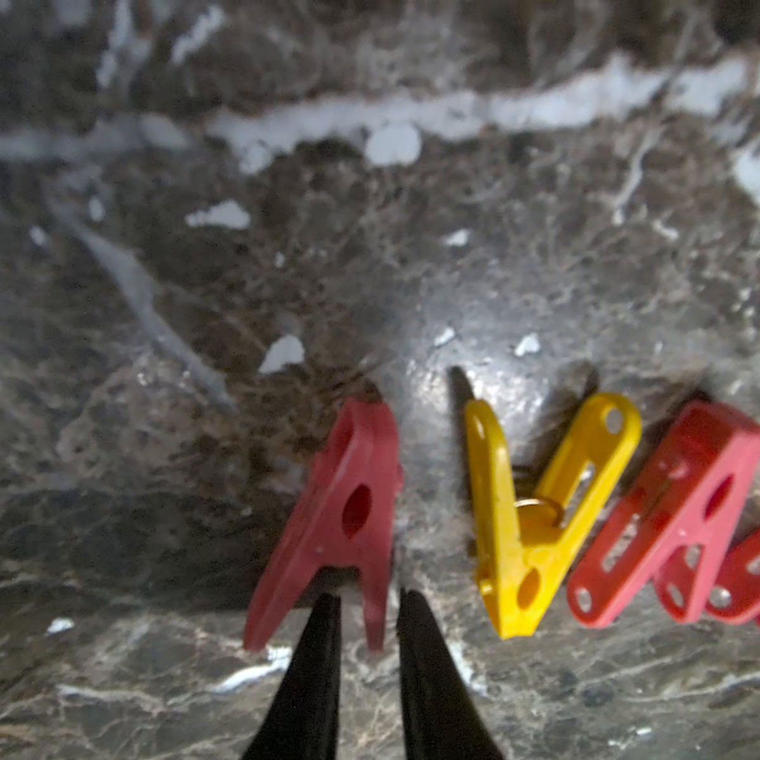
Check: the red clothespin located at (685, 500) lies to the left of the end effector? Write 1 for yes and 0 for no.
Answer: 0
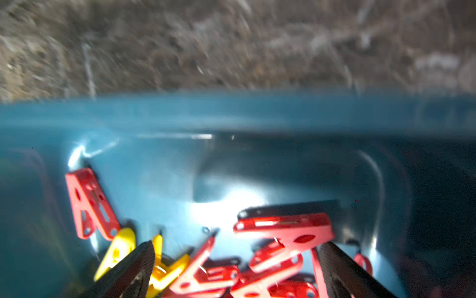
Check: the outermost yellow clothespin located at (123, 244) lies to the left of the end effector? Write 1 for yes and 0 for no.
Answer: 1
